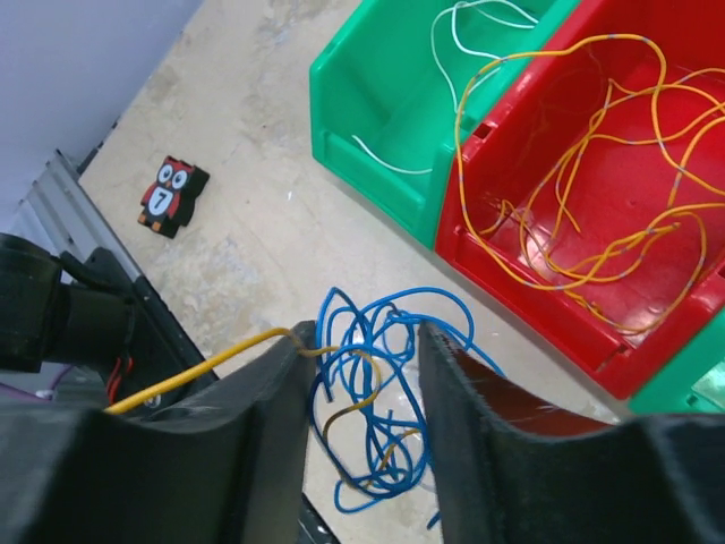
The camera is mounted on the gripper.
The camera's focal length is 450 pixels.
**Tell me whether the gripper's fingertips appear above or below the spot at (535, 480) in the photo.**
above

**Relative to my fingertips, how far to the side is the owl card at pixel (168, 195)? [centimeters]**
left by 18.2

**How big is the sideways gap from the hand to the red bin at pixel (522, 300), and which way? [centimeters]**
right by 7.5

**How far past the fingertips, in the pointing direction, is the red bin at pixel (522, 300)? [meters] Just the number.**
0.049

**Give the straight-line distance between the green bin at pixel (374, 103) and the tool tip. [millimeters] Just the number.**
211

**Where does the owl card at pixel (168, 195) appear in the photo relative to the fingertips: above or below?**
above

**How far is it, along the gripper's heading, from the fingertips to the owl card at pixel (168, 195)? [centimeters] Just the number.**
23.0

